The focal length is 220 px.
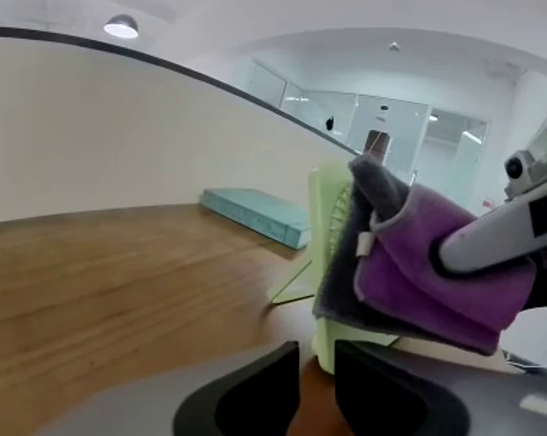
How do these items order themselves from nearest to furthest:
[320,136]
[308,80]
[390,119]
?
[320,136] → [390,119] → [308,80]

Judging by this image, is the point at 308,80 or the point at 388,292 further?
the point at 308,80

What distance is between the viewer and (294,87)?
3.881 meters

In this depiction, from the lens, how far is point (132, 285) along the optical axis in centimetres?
19.5

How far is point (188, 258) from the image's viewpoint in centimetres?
26.7

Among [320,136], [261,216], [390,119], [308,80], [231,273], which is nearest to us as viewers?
[231,273]

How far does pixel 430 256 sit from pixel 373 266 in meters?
0.034

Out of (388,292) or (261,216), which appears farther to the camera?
(261,216)

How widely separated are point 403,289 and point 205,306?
167mm

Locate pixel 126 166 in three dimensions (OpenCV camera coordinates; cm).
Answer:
(-26.0, -9.3, 35.8)

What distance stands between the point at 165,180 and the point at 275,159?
12.61 inches

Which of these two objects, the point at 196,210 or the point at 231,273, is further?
the point at 196,210

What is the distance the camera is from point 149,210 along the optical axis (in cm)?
39.0

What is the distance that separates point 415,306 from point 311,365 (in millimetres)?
95

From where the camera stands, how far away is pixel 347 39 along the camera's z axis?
9.903ft

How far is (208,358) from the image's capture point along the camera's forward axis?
138mm

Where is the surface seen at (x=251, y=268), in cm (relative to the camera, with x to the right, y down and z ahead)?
(-2.9, 6.4, 27.4)

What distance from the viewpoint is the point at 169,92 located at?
36.6cm

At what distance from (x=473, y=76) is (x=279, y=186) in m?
3.712

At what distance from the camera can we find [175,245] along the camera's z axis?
29.0 cm

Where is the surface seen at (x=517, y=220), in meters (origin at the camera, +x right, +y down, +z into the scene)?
(0.125, -0.002, 0.069)

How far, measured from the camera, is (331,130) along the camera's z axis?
3734 millimetres

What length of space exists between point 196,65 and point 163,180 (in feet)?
12.371
